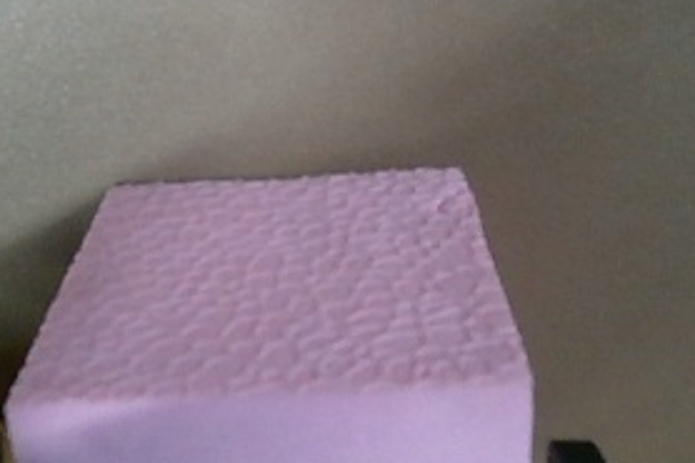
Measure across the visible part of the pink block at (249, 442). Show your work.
Actual span ~ 5.9 cm
Endpoints: (13, 442), (531, 442)
Apparent span = 531 - 13 = 518 px
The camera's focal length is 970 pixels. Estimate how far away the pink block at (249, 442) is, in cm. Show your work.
Depth = focal length * actual span / apparent span = 970 * 5.9 / 518 = 11.0 cm
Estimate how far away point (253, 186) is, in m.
0.160
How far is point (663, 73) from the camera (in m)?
0.158
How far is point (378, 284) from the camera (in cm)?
13.0
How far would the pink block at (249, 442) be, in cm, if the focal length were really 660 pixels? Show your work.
Depth = focal length * actual span / apparent span = 660 * 5.9 / 518 = 7.5 cm
